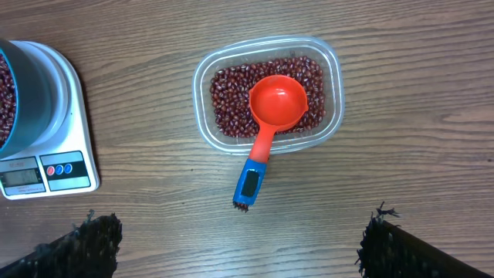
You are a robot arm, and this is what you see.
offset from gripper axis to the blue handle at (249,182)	0.2 inches right, 3.0 inches down.
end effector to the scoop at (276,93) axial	8.3 inches.
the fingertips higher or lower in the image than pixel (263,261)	Higher.
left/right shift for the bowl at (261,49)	0.6 inches right.
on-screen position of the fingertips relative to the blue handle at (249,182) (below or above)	Below.
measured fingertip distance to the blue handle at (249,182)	6.4 inches.
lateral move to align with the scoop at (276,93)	1.4 inches right.
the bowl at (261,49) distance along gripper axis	8.3 inches.
